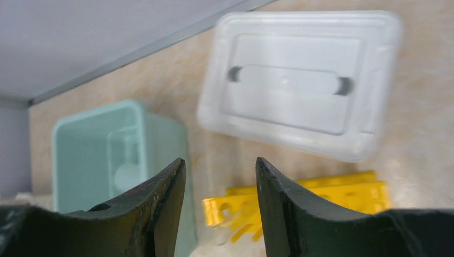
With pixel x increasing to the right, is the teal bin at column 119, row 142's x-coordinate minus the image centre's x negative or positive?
negative
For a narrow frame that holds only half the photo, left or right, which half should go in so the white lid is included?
right
